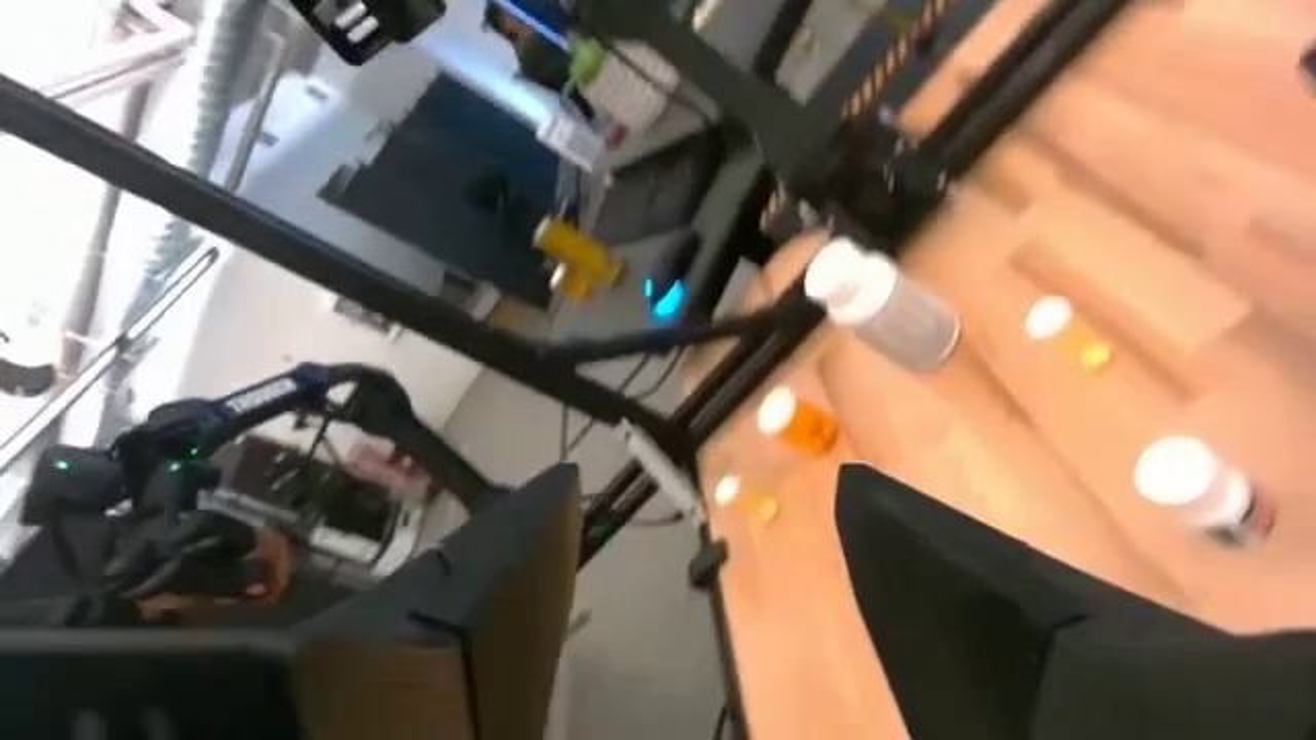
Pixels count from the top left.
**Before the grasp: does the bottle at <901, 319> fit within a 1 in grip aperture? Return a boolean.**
False

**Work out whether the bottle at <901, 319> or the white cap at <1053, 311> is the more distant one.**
bottle

